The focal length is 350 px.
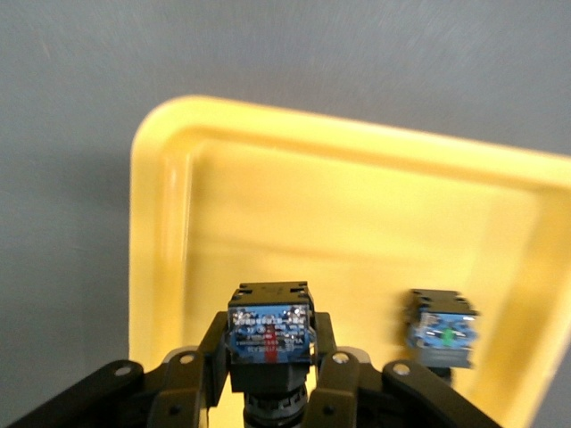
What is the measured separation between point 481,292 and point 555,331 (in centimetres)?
4.4

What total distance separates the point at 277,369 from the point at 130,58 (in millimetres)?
182

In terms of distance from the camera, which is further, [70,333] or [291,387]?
[70,333]

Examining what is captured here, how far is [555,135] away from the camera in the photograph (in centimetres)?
20.0

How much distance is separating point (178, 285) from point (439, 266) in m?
0.171

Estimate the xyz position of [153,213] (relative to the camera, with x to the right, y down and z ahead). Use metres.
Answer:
(-0.075, -0.001, 0.190)

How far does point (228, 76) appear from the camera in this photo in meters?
0.196

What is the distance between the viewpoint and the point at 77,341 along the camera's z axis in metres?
0.252

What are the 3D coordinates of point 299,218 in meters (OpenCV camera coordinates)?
(0.007, 0.002, 0.217)

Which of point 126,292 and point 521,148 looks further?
point 126,292

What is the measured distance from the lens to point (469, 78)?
192 millimetres

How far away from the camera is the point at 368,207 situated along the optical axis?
0.214m

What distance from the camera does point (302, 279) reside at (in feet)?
0.753

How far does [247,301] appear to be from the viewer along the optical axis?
136mm

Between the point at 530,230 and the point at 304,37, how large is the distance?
181mm

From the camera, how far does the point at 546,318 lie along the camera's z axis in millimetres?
210

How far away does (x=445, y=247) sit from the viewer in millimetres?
221

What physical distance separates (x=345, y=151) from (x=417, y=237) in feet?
0.242

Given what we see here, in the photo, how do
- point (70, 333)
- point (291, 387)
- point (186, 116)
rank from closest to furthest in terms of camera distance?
point (291, 387) → point (186, 116) → point (70, 333)

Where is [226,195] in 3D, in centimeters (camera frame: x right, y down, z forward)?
(-3.8, -1.2, 21.3)

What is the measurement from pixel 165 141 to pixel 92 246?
10.4cm

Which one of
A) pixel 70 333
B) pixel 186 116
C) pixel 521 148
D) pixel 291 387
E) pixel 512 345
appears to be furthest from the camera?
pixel 70 333

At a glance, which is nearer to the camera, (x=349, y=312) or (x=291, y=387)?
(x=291, y=387)
